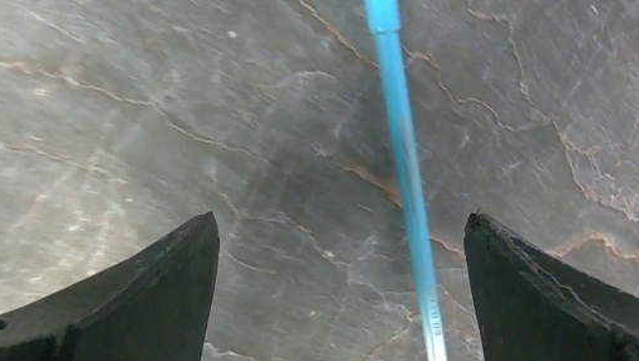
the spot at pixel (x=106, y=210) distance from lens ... 16.6 cm
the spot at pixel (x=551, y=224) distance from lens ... 19.5 cm
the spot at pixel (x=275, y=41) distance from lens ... 16.0 cm
